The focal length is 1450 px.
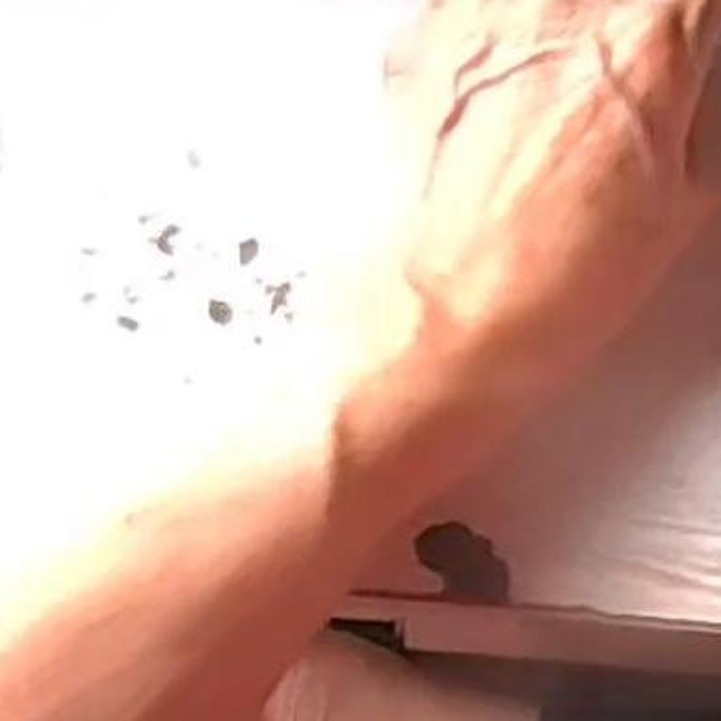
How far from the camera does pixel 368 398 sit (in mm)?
341

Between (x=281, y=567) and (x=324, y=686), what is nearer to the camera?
(x=281, y=567)

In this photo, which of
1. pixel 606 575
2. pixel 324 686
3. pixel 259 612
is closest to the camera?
pixel 259 612

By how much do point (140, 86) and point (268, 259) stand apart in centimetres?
6.9

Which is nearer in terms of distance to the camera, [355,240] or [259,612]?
[259,612]

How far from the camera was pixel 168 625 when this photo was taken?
312mm

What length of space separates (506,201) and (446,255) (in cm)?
2.0

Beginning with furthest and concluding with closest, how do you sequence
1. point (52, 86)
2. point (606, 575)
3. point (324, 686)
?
point (324, 686) > point (52, 86) > point (606, 575)

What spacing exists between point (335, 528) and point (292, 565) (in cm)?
1.4

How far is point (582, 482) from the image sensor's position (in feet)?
1.29

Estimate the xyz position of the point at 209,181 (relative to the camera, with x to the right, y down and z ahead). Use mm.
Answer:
(-44, -52, 425)

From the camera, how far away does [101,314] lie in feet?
1.34

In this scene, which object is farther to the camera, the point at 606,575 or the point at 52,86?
the point at 52,86

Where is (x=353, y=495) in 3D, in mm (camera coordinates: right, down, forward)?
(-2, 31, 336)

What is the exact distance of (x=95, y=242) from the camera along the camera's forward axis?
415mm

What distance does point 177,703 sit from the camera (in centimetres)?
31.3

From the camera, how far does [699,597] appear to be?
382mm

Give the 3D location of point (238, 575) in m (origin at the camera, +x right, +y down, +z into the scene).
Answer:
(-0.027, 0.048, 0.322)

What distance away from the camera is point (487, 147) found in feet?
1.21

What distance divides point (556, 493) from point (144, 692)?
0.14 meters

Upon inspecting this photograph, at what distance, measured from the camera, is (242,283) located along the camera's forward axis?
41.2 cm

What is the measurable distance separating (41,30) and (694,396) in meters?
0.22
